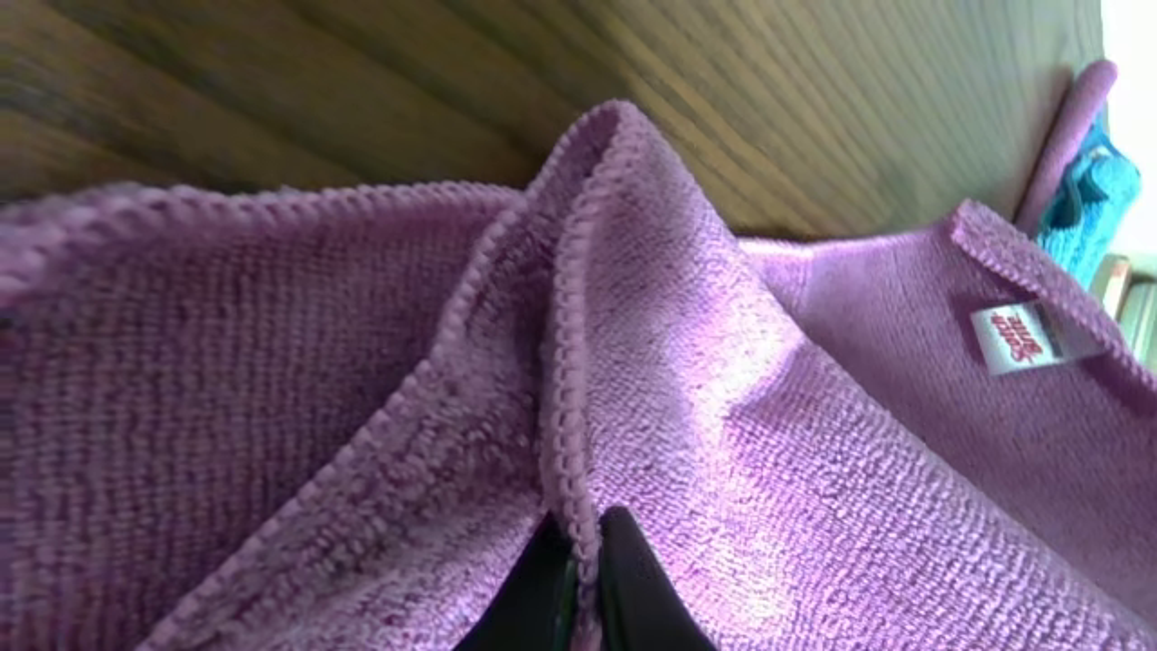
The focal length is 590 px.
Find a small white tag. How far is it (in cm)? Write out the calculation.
Position in the image: (1031, 340)
Edge pixels: (1030, 303), (1041, 365)
Size in pixels = √((1041 − 1030)² + (365 − 303)²) = 63 px
Physical size ≈ 1.9 cm
Depth = focal length × physical size ÷ size in pixels = 590 × 1.9 ÷ 63 = 17.8 cm
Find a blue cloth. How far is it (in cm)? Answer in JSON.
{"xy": [1098, 190], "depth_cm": 35.4}
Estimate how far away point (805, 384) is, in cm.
13.5
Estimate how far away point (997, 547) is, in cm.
11.8
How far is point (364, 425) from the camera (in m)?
0.085
